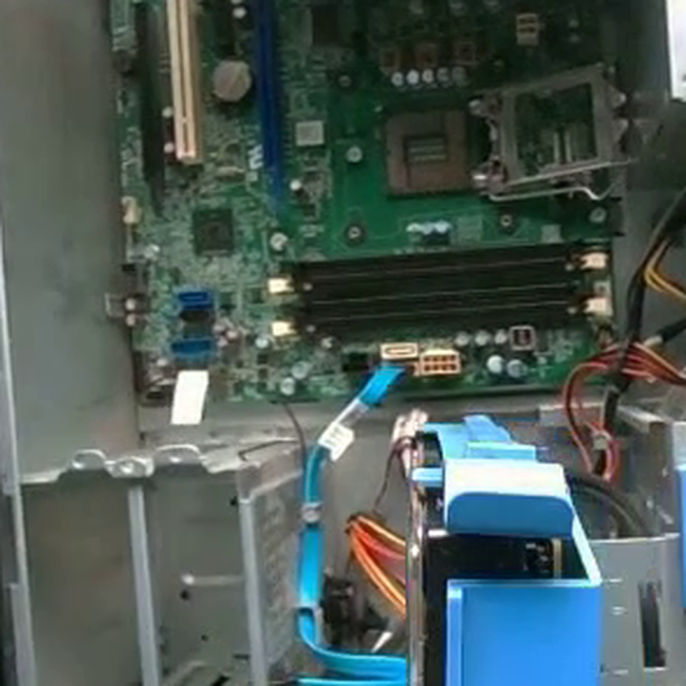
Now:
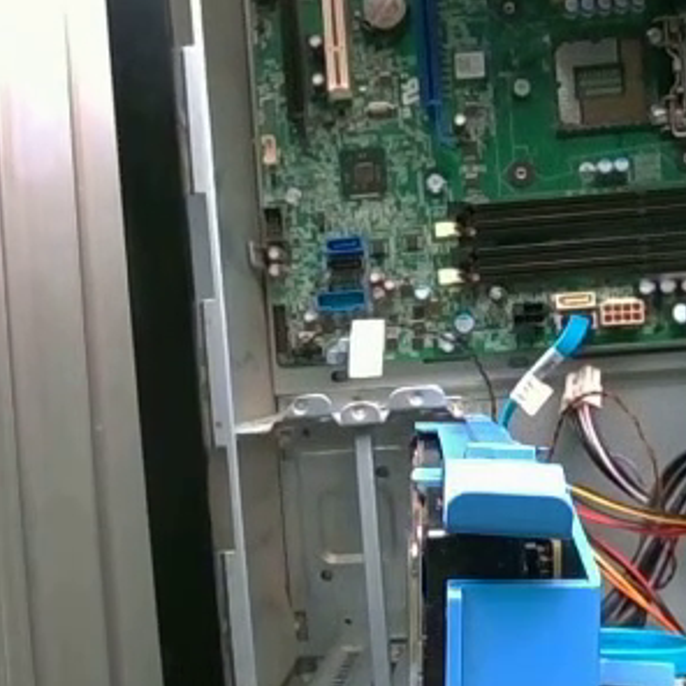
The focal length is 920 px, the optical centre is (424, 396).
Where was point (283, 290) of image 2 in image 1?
[143, 337]
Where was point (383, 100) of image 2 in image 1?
[232, 165]
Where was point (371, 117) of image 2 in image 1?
[221, 180]
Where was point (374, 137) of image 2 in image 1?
[223, 199]
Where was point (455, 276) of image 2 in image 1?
[287, 328]
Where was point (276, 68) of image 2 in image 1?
[138, 135]
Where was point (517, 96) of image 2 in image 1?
[351, 162]
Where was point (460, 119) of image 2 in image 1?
[295, 184]
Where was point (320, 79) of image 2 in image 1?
[171, 147]
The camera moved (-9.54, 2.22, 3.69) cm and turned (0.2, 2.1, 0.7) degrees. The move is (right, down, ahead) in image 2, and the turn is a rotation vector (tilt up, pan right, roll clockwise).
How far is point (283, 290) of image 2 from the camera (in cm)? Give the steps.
In image 1: (143, 337)
Lens distortion: small
Without the rotation = (143, 337) rotated by (-0.2, -2.1, -0.7) degrees = (105, 343)
Parallax in x = 105 − 283 = -178 px
Pixels from centre = 105 − 424 = -319 px
Depth = (focal length × move right − pixels from centre × move ahead) ÷ parallax = (920 × (-9.54) − (-319) × 3.69) ÷ (-178) = (-8776.8 − (-1177.11)) ÷ (-178) = -7599.69 ÷ (-178) = 42.7 cm
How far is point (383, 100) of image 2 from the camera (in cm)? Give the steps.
In image 1: (232, 165)
Lens distortion: small
Without the rotation = (232, 165) rotated by (-0.2, -2.1, -0.7) degrees = (194, 169)
Parallax in x = 194 − 383 = -189 px
Pixels from centre = 194 − 424 = -230 px
Depth = (focal length × move right − pixels from centre × move ahead) ÷ parallax = (920 × (-9.54) − (-230) × 3.69) ÷ (-189) = (-8776.8 − (-848.7)) ÷ (-189) = -7928.1 ÷ (-189) = 41.9 cm
